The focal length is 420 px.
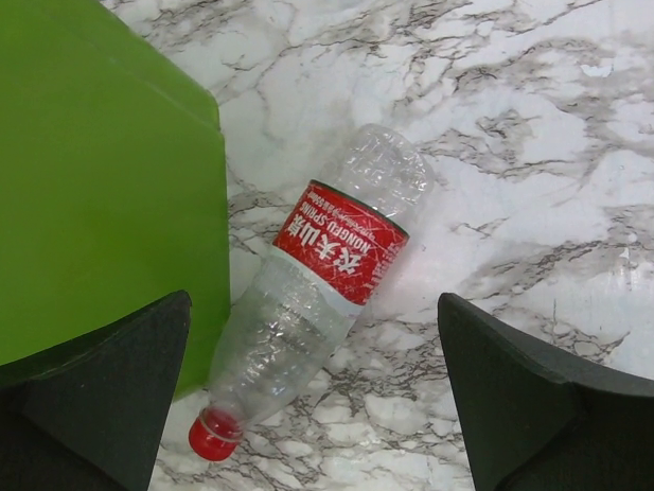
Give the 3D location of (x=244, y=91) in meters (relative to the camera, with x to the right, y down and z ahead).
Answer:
(-0.063, -0.118, 0.319)

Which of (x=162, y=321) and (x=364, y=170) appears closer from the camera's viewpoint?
(x=162, y=321)

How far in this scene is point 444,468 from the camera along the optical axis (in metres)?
0.252

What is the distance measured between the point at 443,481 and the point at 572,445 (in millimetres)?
219

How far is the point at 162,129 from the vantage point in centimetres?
25.1

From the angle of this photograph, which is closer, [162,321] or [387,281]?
[162,321]

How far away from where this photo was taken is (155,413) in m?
0.120

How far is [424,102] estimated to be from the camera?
0.272 m

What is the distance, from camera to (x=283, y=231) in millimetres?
251

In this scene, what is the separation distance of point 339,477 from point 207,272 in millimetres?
164

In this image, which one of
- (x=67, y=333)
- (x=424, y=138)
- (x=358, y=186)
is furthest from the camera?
(x=424, y=138)

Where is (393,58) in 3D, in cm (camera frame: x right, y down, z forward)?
(4.5, -12.6, 28.1)

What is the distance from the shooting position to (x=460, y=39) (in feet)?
0.877

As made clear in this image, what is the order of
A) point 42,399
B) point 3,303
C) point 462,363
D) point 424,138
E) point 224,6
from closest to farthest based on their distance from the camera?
point 42,399, point 462,363, point 3,303, point 424,138, point 224,6

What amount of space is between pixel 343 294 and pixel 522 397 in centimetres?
15.1

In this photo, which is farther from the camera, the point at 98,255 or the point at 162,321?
the point at 98,255

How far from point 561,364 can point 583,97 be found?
0.719 feet

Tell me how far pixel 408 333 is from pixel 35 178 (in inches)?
8.38

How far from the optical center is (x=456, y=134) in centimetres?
26.4

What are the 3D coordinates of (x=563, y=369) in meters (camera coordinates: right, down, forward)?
(0.046, 0.024, 0.079)

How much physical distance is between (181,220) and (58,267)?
0.301ft

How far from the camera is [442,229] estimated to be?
0.861 ft

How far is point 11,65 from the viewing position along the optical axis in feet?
0.540
